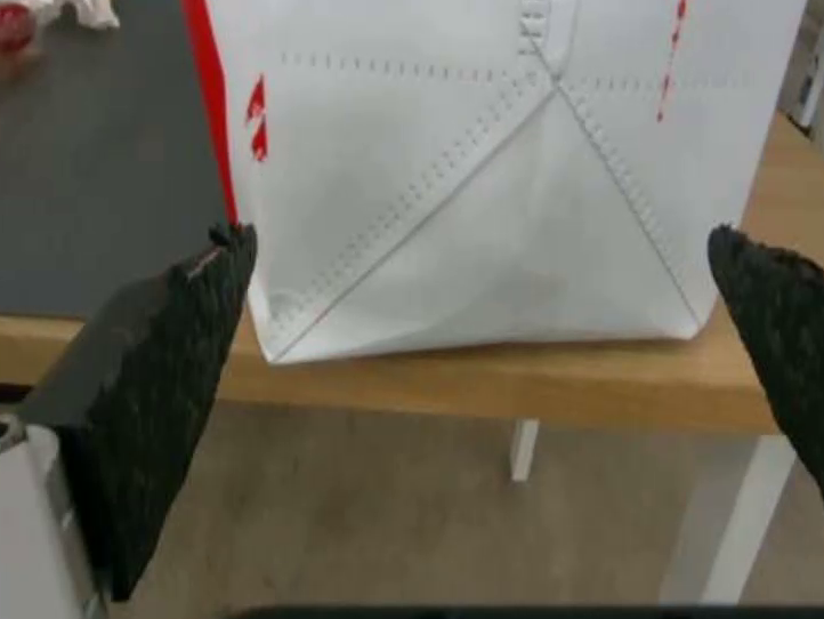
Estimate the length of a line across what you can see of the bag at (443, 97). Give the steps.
True span ≈ 22.6 cm
Opposite edges: (206, 97), (775, 97)
Span in the image = 775 - 206 = 569 px
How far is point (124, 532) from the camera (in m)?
0.08
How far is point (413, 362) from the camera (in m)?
0.25
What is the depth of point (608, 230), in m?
0.23
